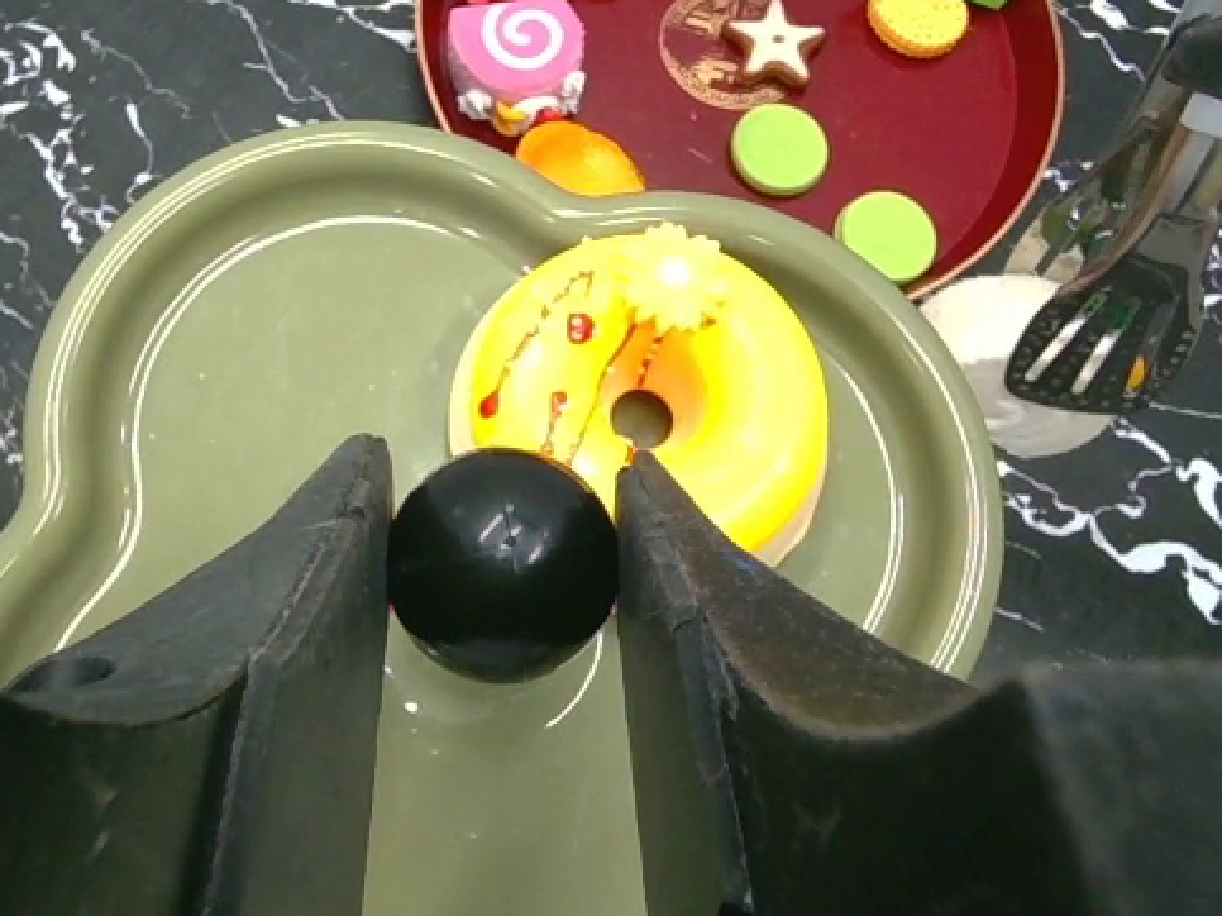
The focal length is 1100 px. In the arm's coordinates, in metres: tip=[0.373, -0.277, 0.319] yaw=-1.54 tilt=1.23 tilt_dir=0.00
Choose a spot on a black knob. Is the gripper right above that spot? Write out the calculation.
Black knob: pixel (499, 560)
Where the gripper would land: (504, 462)
Gap right in the image: about -0.002 m
Gap up in the image: about -0.016 m
Image right, in the arm's axes = (cos(yaw), sin(yaw)) = (cos(-1.54), sin(-1.54)) = (0.031, -1.000)
Image up, in the arm's axes = (-sin(yaw), cos(yaw)) = (1.000, 0.031)
Move = gap right * image right + gap up * image up = -0.002 * (0.031, -1.000) + (-0.016) * (1.000, 0.031) = (-0.016, 0.002) m
New position = tip + move = (0.373, -0.277) + (-0.016, 0.002) = (0.357, -0.275) m
Distance to move = sqrt((-0.016)^2 + 0.002^2) = 0.016 m
Lined up (within 0.02 m)? 0.016 < 0.02, so yes
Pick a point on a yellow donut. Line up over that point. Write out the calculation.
Yellow donut: pixel (641, 309)
Where the gripper would land: (504, 462)
Gap right in the image: about 0.025 m
Gap up in the image: about 0.032 m
Image right, in the arm's axes = (cos(yaw), sin(yaw)) = (cos(-1.54), sin(-1.54)) = (0.031, -1.000)
Image up, in the arm's axes = (-sin(yaw), cos(yaw)) = (1.000, 0.031)
Move = gap right * image right + gap up * image up = 0.025 * (0.031, -1.000) + 0.032 * (1.000, 0.031) = (0.033, -0.024) m
New position = tip + move = (0.373, -0.277) + (0.033, -0.024) = (0.406, -0.301) m
Distance to move = sqrt(0.033^2 + (-0.024)^2) = 0.041 m
Already lined up (within 0.02 m)? 0.041 >= 0.02, so no
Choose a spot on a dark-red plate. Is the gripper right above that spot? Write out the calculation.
Dark-red plate: pixel (939, 125)
Where the gripper would land: (504, 462)
Gap right in the image: about 0.226 m
Gap up in the image: about 0.236 m
Image right, in the arm's axes = (cos(yaw), sin(yaw)) = (cos(-1.54), sin(-1.54)) = (0.031, -1.000)
Image up, in the arm's axes = (-sin(yaw), cos(yaw)) = (1.000, 0.031)
Move = gap right * image right + gap up * image up = 0.226 * (0.031, -1.000) + 0.236 * (1.000, 0.031) = (0.243, -0.219) m
New position = tip + move = (0.373, -0.277) + (0.243, -0.219) = (0.616, -0.496) m
Distance to move = sqrt(0.243^2 + (-0.219)^2) = 0.327 m
Lined up (within 0.02 m)? 0.327 >= 0.02, so no
